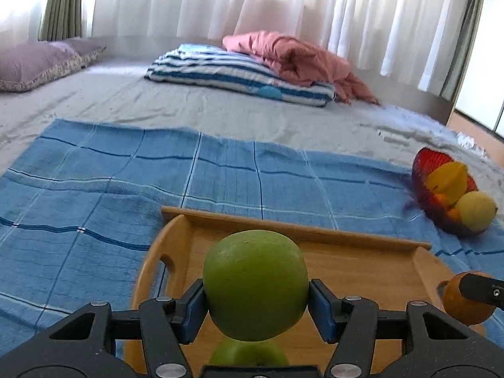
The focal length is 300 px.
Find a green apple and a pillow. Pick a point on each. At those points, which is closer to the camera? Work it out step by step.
Green apple: at (256, 283), depth ~ 12.1 cm
Pillow: at (26, 67), depth ~ 73.0 cm
Compare the depths: 12.1 < 73.0
Answer: green apple
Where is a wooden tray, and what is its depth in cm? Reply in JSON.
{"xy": [362, 265], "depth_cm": 34.5}
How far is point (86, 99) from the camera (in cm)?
69.8
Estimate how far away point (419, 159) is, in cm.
52.8
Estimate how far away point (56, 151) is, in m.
0.398
